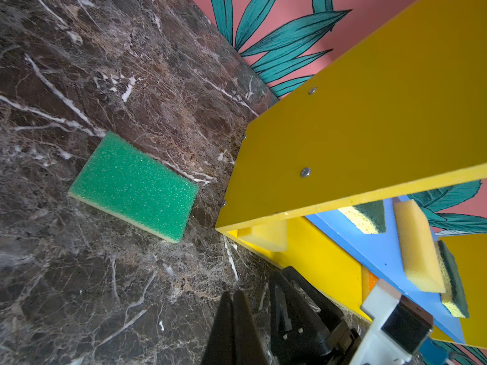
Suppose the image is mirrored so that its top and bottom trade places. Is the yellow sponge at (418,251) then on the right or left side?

Right.

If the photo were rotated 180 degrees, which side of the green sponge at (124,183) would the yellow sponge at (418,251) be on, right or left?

Left.

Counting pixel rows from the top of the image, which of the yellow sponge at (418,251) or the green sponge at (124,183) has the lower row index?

The green sponge.

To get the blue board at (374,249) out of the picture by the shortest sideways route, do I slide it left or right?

Right.

